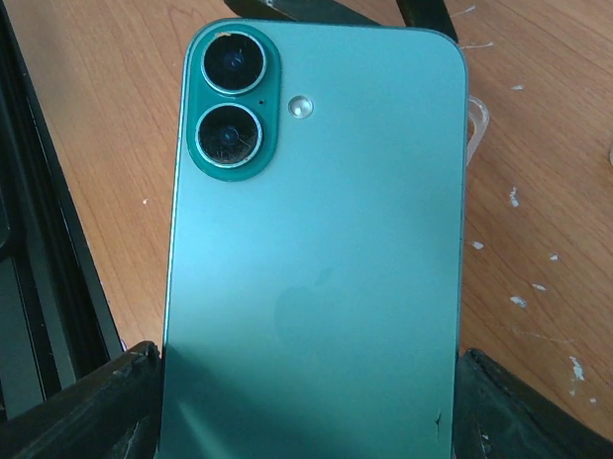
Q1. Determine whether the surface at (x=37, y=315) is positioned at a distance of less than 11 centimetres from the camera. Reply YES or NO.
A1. NO

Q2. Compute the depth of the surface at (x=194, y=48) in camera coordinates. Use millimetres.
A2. It's roughly 94 millimetres from the lens.

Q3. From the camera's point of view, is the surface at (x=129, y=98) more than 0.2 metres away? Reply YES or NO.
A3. YES

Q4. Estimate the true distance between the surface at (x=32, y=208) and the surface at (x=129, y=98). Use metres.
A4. ~0.094 metres

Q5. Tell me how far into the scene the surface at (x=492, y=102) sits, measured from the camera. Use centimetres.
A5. Its depth is about 21.3 centimetres.

